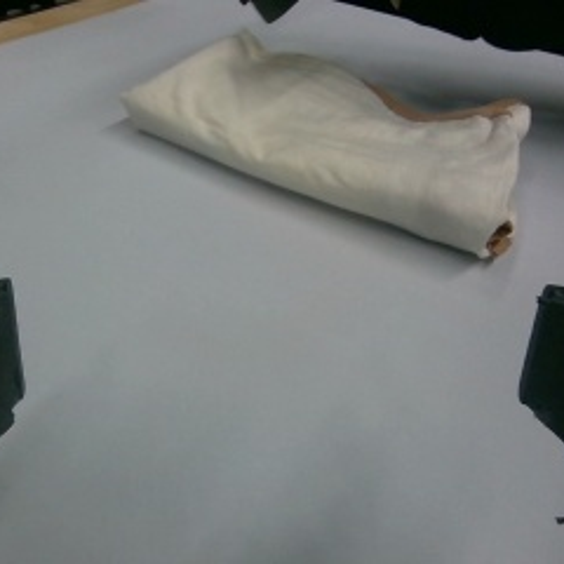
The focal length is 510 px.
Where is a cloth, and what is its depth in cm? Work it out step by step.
Position in the image: (337, 130)
Edge pixels: (178, 66), (512, 184)
Size in pixels = √((512 - 178)² + (184 - 66)²) = 354 px
Physical size ≈ 20.0 cm
Depth = focal length · physical size / size in pixels = 510 · 20.0 / 354 = 28.8 cm
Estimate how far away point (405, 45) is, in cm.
46.6
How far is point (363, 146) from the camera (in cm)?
26.9
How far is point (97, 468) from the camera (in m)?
0.16
